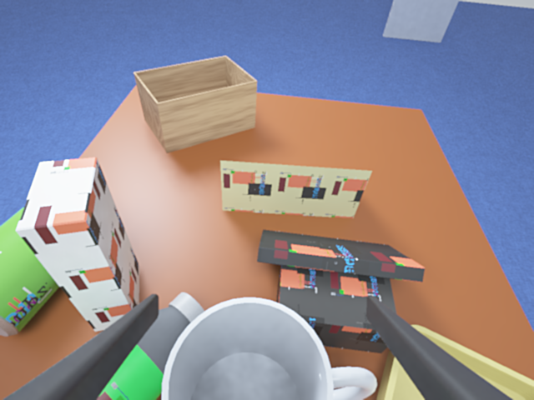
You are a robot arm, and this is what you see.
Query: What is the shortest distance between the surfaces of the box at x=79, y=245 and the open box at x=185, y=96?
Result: 0.176 metres.
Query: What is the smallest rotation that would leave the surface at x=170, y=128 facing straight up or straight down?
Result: 90°.
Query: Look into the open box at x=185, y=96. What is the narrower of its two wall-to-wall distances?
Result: 0.087 metres.
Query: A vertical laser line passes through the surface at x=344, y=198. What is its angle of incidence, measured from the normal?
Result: 90°.
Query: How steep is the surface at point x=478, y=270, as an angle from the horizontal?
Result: 0°.
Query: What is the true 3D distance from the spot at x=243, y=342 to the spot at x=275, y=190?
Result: 0.157 metres.
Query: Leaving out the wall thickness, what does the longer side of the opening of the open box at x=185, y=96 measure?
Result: 0.135 metres.
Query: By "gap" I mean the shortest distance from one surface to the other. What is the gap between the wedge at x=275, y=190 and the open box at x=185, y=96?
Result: 0.062 metres.
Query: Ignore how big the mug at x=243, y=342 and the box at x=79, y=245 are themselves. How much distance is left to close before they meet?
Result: 0.069 metres.
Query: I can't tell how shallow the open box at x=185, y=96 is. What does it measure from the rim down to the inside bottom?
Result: 0.072 metres.
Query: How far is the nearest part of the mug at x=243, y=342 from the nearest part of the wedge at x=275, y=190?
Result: 0.152 metres.
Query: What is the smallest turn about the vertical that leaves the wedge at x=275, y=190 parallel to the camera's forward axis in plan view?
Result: 87°.
